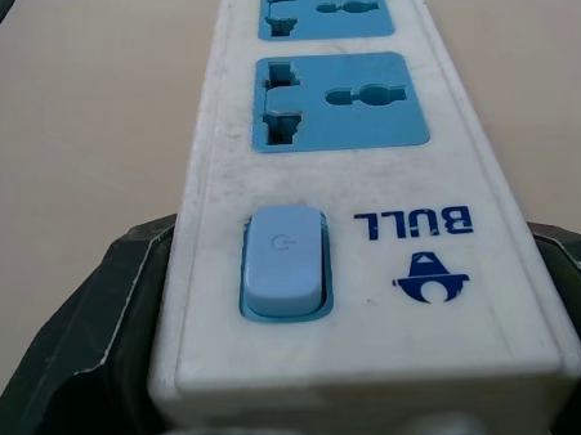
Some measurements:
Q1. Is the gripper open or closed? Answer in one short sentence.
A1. The gripper is open, with its dark fingers apart on either side of the white object.

Q2. does the pale blue switch @ (282,261) exceed 200 millimeters in distance from the camera
A2. No.

Q3. What's the distance from my viewpoint to pixel (229,229) (mm)? Digits only.
A3. 77

Q4. I want to know how far pixel (555,335) is from the camera. Report lengths in mm. Digits only.
A4. 64

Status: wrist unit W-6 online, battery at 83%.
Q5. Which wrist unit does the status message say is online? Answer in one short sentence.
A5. The wrist unit online is W-6.

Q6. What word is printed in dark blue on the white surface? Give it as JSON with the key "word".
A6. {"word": "BULL"}

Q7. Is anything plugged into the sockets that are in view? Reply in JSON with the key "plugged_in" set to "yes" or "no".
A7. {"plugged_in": "no"}

